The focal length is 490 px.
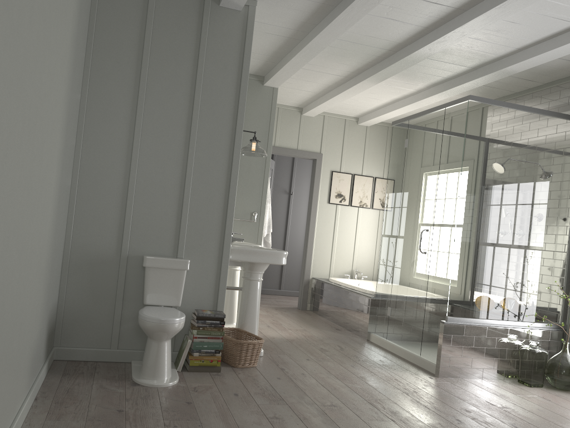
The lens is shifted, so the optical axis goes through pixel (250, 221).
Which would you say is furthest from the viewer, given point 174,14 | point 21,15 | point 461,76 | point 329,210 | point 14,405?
point 329,210

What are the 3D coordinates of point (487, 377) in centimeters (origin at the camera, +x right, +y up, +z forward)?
(200, -131, 416)

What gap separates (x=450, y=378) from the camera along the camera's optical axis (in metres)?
4.07

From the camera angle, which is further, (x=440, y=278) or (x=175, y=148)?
(x=440, y=278)

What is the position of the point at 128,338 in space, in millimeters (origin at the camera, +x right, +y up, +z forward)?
(-884, -843, 3552)

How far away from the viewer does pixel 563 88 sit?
15.3ft

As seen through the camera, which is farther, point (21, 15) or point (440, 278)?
point (440, 278)

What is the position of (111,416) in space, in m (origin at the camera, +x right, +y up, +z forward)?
(-0.73, -1.02, 2.58)

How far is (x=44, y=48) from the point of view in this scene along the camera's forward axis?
1981mm

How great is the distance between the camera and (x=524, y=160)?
4.28m

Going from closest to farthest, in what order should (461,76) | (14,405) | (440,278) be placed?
(14,405)
(440,278)
(461,76)

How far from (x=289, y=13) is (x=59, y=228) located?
2.40 m

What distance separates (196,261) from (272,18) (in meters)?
2.07

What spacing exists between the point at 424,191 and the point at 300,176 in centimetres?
371

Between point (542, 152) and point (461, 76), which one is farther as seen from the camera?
point (461, 76)

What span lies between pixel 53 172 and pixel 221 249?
148 cm

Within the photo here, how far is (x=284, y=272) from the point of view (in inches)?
321

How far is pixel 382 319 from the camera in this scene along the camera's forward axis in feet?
16.7

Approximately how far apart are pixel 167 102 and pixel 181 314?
60.1 inches

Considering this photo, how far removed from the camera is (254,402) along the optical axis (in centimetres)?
301

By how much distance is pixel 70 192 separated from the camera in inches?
135

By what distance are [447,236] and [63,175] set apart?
10.2 feet

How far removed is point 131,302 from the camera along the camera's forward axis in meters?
3.55
